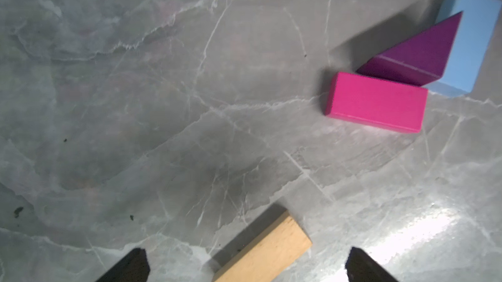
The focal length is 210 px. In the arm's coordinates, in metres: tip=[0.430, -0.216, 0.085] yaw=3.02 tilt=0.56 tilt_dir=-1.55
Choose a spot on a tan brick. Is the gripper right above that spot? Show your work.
Tan brick: at (262, 263)
Spot straight below the gripper: (260, 216)
Offset right in the image ≈ 0.002 m
Offset up in the image ≈ -0.027 m
Image right, in the arm's axes = (cos(yaw), sin(yaw)) = (cos(3.02), sin(3.02)) = (-0.993, 0.121)
Image up, in the arm's axes = (-sin(yaw), cos(yaw)) = (-0.121, -0.993)
Move = offset right * image right + offset up * image up = 0.002 * (-0.993, 0.121) + (-0.027) * (-0.121, -0.993) = (0.001, 0.027) m
New position = tip + move = (0.430, -0.216) + (0.001, 0.027) = (0.431, -0.189) m
Distance to move = sqrt(0.001^2 + 0.027^2) = 0.027 m
Lined up (within 0.02 m)? 0.027 >= 0.02, so no
